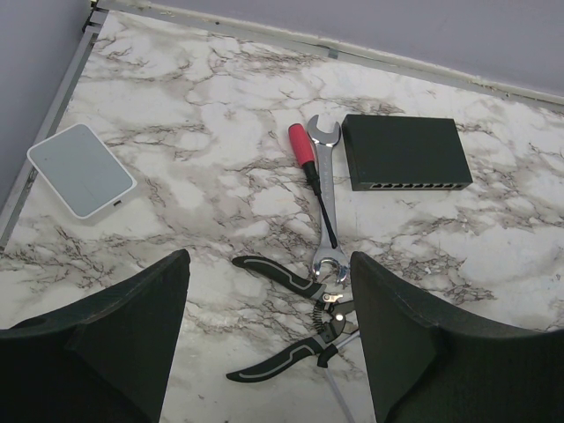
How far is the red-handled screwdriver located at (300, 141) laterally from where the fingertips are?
27 millimeters to the right
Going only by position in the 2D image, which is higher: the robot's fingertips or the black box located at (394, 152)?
the black box located at (394, 152)
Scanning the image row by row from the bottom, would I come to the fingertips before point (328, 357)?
no
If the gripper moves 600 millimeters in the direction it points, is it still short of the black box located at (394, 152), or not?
no
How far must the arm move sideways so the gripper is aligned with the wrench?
58 millimeters to the right
